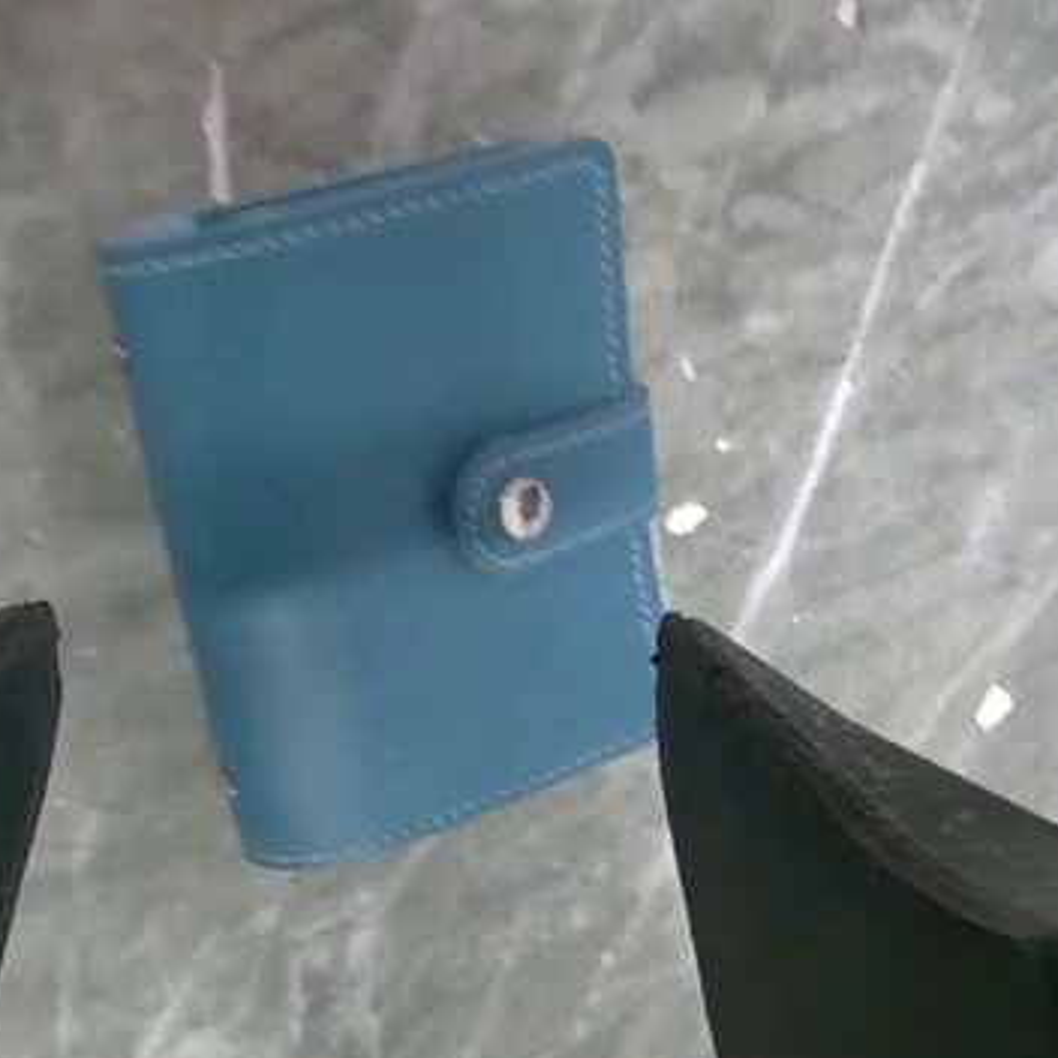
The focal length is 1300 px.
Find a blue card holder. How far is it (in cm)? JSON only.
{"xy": [368, 320], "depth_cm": 18.2}
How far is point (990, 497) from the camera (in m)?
0.28
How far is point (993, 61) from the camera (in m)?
0.24
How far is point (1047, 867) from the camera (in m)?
0.08
